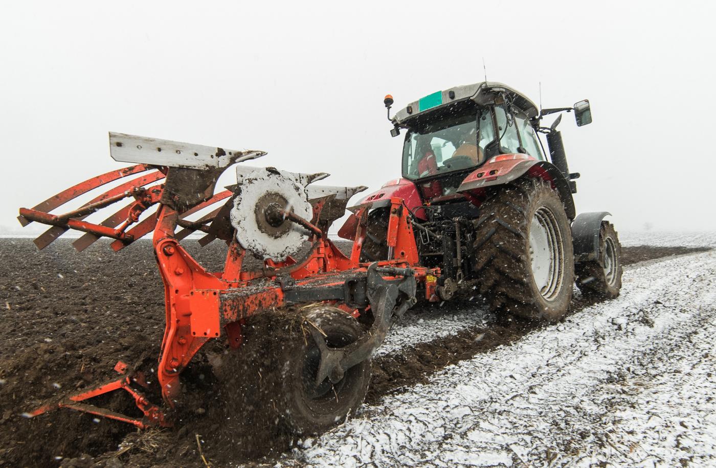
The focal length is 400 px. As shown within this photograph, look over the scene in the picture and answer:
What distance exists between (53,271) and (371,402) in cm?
722

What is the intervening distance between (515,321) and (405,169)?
200cm

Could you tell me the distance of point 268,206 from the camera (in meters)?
2.32

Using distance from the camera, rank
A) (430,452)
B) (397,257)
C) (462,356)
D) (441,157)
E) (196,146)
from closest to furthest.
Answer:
(430,452), (196,146), (462,356), (397,257), (441,157)

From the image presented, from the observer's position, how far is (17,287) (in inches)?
211

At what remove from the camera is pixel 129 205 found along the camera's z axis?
2.33 metres

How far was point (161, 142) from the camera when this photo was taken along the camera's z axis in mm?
1934

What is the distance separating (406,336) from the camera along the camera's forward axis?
11.0ft

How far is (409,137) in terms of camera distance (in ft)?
14.9

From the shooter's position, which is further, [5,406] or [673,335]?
[673,335]

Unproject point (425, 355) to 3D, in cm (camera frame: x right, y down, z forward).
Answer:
(48, 86, 287)

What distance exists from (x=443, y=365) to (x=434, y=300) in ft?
2.32

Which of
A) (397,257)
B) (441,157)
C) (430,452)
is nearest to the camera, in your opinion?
(430,452)

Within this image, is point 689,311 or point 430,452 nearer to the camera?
point 430,452

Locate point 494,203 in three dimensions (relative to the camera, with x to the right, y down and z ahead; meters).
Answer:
(1.15, -0.26, 3.40)

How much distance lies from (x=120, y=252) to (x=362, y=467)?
10642 millimetres

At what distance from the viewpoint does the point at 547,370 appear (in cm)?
254

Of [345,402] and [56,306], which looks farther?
[56,306]

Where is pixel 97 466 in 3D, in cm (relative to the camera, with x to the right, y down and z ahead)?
(-106, 95, 165)

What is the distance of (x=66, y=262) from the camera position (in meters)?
8.25

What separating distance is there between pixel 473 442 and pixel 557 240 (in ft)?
9.05

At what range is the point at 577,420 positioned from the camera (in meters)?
1.94

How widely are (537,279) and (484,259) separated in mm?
859
